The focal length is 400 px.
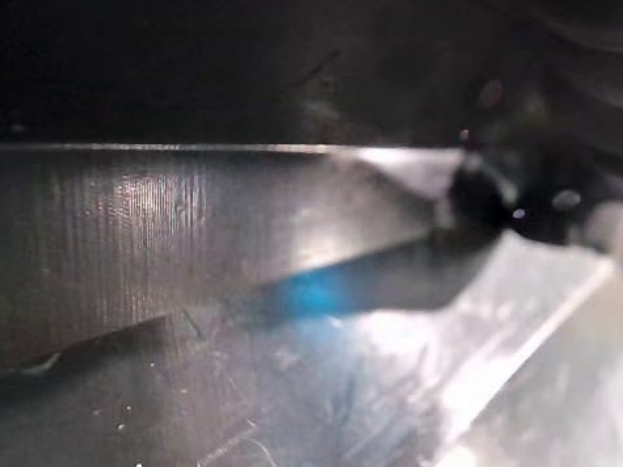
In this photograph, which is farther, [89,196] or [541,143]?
[541,143]

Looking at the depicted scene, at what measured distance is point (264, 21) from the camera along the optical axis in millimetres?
65

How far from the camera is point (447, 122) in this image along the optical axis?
3.61 inches

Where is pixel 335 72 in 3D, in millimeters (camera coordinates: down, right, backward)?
(-29, 5, -74)

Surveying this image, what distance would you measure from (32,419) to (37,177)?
0.03 metres

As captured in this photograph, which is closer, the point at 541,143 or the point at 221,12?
the point at 221,12

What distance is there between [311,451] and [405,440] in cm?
2.1

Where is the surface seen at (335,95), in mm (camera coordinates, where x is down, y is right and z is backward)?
(-26, 5, -77)

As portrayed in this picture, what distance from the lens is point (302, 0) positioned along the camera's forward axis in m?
0.06

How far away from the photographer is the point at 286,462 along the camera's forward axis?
6.7 centimetres

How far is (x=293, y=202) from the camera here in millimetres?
78

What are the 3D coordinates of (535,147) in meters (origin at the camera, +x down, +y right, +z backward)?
(-0.020, 0.052, -0.088)

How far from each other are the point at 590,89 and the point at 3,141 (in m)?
0.08

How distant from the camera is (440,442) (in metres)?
0.08

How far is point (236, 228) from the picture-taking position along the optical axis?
0.07 m

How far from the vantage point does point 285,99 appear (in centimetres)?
7.3

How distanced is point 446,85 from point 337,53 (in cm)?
2.5

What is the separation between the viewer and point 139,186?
0.07 m

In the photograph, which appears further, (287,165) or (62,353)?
(287,165)

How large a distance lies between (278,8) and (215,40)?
11mm
